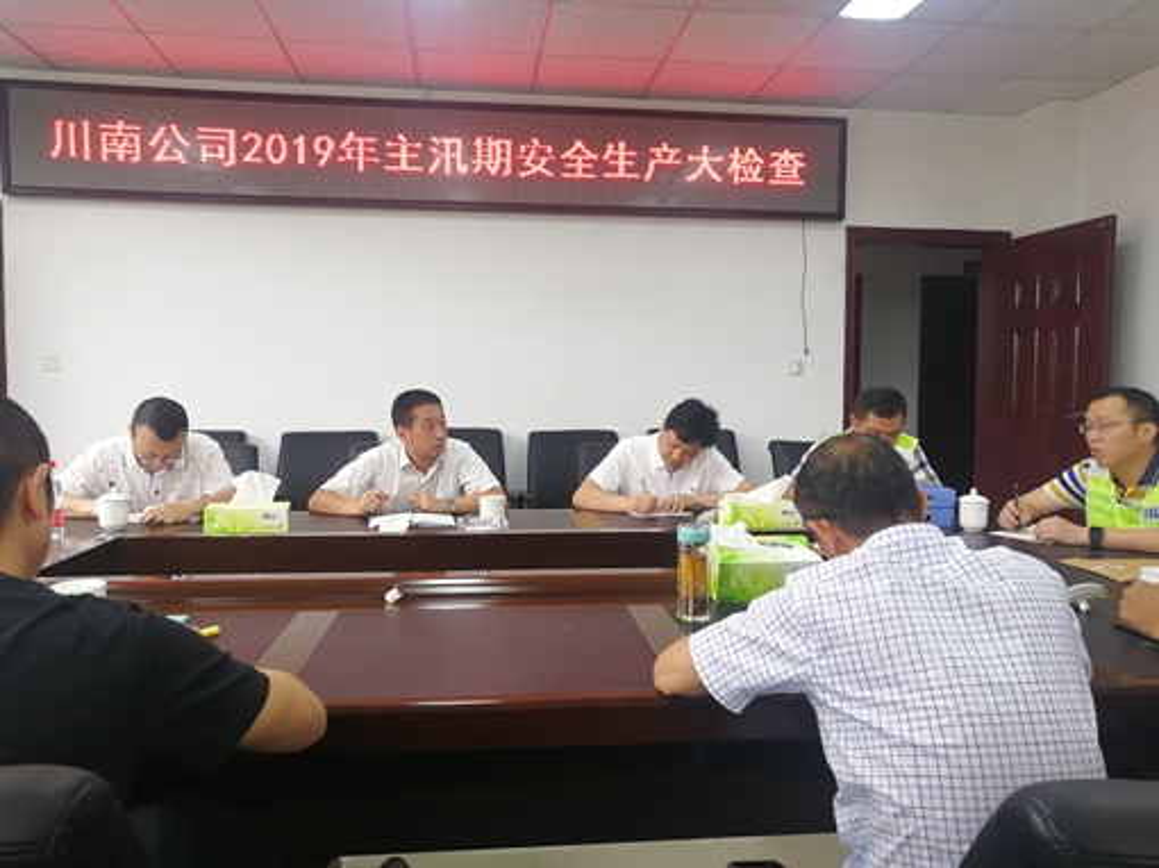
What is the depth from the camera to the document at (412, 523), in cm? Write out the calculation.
Edges: (368, 525), (456, 520)
Actual size across the line of sight ≈ 26.2 cm
Size in the image = √((456 - 368)² + (525 - 520)²) = 88 px
Focal length ≈ 900 px
Depth = focal length × actual size / size in the image = 900 × 26.2 / 88 = 268.0 cm
